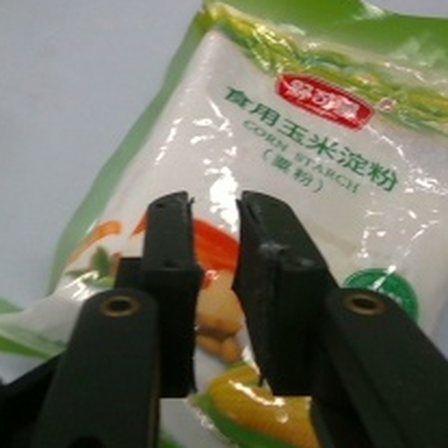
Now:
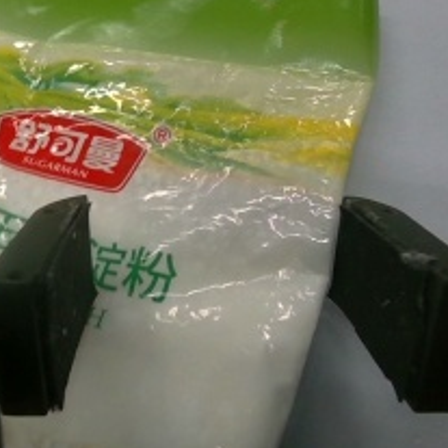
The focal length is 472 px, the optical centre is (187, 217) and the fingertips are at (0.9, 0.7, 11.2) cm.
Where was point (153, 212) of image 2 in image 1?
[381, 146]
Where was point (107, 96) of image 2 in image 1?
[351, 75]
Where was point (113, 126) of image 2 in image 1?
[353, 94]
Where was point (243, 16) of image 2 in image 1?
[446, 43]
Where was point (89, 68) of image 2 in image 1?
[340, 57]
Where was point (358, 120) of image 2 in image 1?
out of view
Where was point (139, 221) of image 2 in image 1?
[373, 148]
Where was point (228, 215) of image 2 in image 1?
[430, 157]
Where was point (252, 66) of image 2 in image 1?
out of view
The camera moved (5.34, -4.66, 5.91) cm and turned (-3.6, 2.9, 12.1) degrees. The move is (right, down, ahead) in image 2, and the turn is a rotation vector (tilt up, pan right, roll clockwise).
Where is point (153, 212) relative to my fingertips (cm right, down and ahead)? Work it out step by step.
In image 1: (381, 146)
Lens distortion: small
Without the rotation = (381, 146) rotated by (3.6, -2.9, -12.1) degrees = (334, 81)
Disparity in x = 334 - 153 = 181 px
Pixels from centre = 334 - 187 = 147 px
Depth = (focal length * move right - pixels from centre * move ahead) / disparity = (472 * 5.34 - 147 * 5.91) / 181 = (2520.48 - 868.77) / 181 = 1651.71 / 181 = 9.1 cm
Right of the camera = (x - centre x) * depth / focal length = (153 - 187) * 9.1 / 472 = -0.7 cm
Down from the camera = (y - centre y) * depth / focal length = (212 - 217) * 9.1 / 472 = -0.1 cm
Offset = (right, down, depth) - fingertips = (-0.7, -0.1, 9.1) - (0.9, 0.7, 11.2) = (-1.6, -0.8, -2.1) cm
Between the fingers? maybe
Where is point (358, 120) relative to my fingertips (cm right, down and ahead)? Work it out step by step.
In image 1: out of view, so can't triangulate
Depth ≈ 10.4 cm
Right of the camera = (x - centre x) * depth / focal length = (358 - 187) * 10.4 / 472 = 3.8 cm
Down from the camera = (y - centre y) * depth / focal length = (120 - 217) * 10.4 / 472 = -2.1 cm
Offset = (right, down, depth) - fingertips = (3.8, -2.1, 10.4) - (0.9, 0.7, 11.2) = (2.9, -2.8, -0.8) cm
Between the fingers? no
